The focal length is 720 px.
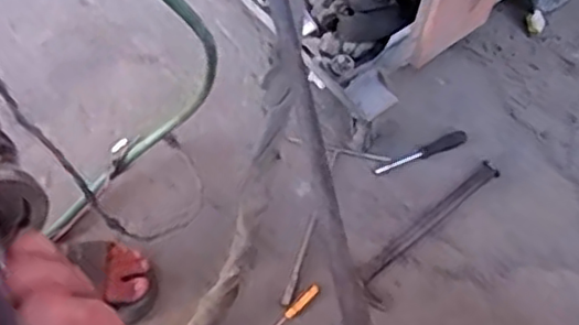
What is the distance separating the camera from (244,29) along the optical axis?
1379 millimetres

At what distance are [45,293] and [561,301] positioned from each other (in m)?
0.966

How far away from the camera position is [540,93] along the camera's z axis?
1245mm

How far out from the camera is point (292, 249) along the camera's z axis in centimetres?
111.0

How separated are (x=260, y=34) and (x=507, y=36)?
46.6 centimetres

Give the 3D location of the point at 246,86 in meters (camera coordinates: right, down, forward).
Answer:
(-0.072, -0.138, 1.315)

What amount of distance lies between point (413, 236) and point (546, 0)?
1.732 ft

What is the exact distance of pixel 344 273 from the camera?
652mm

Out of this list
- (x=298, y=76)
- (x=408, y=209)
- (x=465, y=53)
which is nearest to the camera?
(x=298, y=76)

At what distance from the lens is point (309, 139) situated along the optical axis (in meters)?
0.796

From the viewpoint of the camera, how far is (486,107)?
123.5 centimetres

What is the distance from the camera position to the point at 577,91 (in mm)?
1233

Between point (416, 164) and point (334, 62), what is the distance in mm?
219

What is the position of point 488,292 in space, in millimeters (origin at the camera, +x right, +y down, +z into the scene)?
(299, 196, 1072)

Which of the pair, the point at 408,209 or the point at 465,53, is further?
the point at 465,53

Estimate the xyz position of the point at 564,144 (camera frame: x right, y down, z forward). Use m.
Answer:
(0.474, -0.027, 1.191)

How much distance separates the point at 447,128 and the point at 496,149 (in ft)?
0.304

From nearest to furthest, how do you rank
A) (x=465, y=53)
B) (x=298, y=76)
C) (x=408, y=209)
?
(x=298, y=76) → (x=408, y=209) → (x=465, y=53)

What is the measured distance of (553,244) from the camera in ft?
3.584

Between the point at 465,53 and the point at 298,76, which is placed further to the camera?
the point at 465,53

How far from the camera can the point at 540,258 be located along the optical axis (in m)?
1.084

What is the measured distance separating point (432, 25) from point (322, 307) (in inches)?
18.31

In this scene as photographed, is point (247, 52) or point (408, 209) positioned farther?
point (247, 52)
